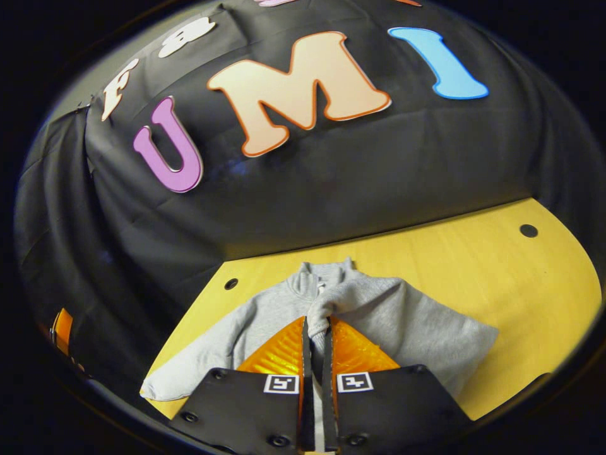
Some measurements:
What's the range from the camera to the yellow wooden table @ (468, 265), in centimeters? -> 30.2 centimeters.
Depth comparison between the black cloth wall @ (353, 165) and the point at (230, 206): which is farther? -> The point at (230, 206).
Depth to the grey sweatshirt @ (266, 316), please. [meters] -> 0.402 meters.
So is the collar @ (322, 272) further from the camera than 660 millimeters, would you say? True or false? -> False.
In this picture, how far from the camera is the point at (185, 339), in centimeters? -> 41.1 centimeters.
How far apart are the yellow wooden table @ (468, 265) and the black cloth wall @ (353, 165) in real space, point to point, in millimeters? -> 356 millimeters.
